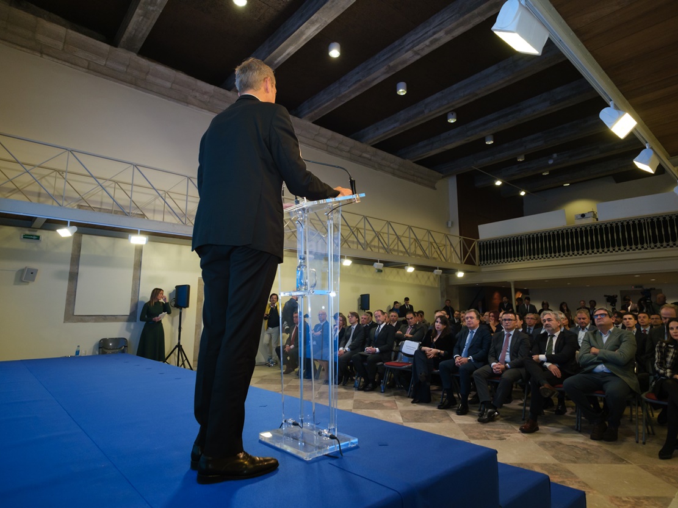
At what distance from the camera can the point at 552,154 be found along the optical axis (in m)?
11.6

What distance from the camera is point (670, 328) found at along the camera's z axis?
3.20m

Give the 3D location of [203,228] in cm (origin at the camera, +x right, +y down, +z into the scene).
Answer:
(-43, -8, 130)

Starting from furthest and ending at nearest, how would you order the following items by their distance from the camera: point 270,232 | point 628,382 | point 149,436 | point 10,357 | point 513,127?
point 513,127 > point 10,357 > point 628,382 > point 149,436 > point 270,232

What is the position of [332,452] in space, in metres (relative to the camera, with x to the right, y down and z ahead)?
(-0.02, 0.71, 1.46)

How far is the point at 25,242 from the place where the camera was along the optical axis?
6.33 m

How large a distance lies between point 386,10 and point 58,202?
5705 millimetres

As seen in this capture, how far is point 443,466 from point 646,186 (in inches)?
593

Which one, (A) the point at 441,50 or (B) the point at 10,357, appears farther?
(A) the point at 441,50

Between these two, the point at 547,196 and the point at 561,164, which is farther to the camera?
the point at 547,196

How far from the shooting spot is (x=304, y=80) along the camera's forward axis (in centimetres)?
828

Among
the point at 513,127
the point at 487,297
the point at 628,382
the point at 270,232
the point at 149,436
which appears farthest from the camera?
the point at 487,297

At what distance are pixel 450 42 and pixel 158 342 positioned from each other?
7.23 meters

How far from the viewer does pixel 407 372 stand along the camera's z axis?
18.8 feet

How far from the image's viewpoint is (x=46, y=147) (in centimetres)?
645

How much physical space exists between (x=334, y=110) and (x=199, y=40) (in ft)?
10.7

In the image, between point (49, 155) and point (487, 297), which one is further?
point (487, 297)

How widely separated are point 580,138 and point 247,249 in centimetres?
1182

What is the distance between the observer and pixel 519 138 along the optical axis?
10581 millimetres

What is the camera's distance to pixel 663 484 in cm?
244

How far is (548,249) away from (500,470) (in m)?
10.5

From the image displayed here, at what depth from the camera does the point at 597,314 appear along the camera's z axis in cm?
379

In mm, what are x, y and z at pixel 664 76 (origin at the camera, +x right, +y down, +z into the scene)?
(2265, -1237, 2756)
